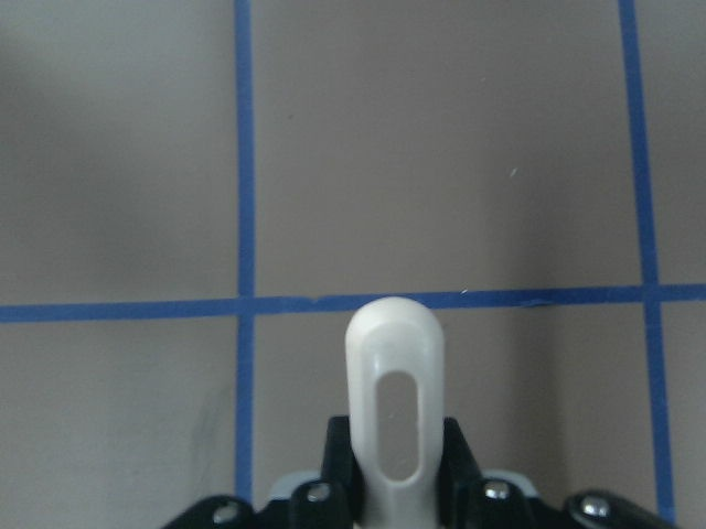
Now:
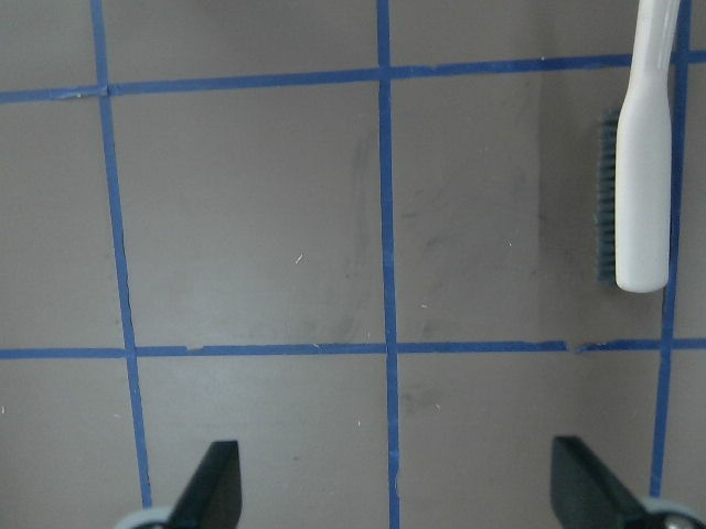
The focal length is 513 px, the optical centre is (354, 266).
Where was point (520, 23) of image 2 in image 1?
[433, 246]
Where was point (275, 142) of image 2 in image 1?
[88, 401]
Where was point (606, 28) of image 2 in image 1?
[548, 254]
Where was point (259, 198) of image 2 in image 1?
[58, 485]
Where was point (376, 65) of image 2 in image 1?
[239, 296]
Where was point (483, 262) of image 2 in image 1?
out of view
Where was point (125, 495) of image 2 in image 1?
out of view
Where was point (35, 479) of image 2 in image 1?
out of view
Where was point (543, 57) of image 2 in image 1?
[467, 291]
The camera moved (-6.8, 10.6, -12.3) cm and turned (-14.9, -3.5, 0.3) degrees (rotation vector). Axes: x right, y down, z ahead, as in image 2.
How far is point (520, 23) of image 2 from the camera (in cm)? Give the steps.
Match in image 1: (433, 246)
Lens distortion: small
Without the rotation = (433, 246) rotated by (14.9, 3.5, -0.3) degrees = (470, 106)
Shift in y = 106 − 23 = 83 px
Pixels from centre = 106 − 266 = -160 px
Depth = (focal length × move down − pixels from centre × move ahead) ÷ shift = (513 × 10.6 − (-160) × (-12.3)) ÷ 83 = (5437.8 − 1968) ÷ 83 = 3469.8 ÷ 83 = 41.8 cm
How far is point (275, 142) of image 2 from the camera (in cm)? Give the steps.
Match in image 1: (88, 401)
Lens distortion: small
Without the rotation = (88, 401) rotated by (14.9, 3.5, -0.3) degrees = (135, 264)
Shift in x = 135 − 275 = -140 px
Pixels from centre = 135 − 354 = -219 px
Depth = (focal length × move right − pixels from centre × move ahead) ÷ shift = (513 × (-6.8) − (-219) × (-12.3)) ÷ (-140) = (-3488.4 − 2693.7) ÷ (-140) = -6182.1 ÷ (-140) = 44.2 cm
